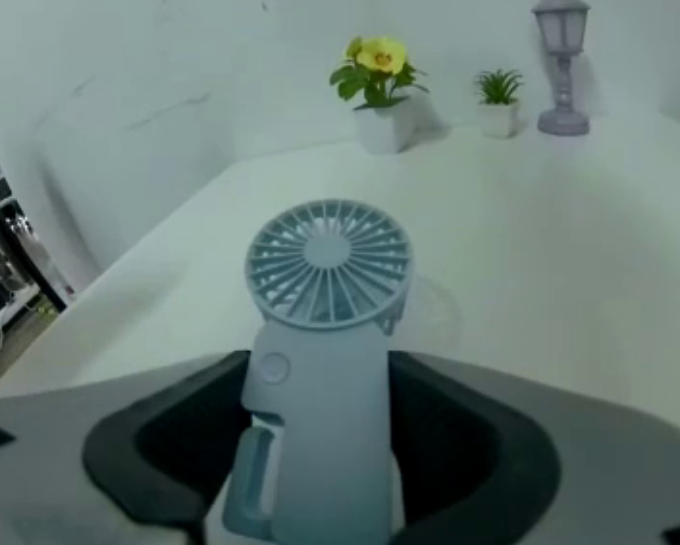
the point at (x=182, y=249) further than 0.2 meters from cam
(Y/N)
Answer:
Y.
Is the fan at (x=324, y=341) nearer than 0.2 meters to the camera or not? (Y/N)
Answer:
Y.
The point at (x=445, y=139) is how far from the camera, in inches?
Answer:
Around 14.5 inches.
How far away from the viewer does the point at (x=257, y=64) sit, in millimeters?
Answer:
Around 394 millimeters.
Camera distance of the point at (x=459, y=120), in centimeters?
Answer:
Around 39.2 centimeters.
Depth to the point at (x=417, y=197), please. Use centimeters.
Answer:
Around 27.8 centimeters.
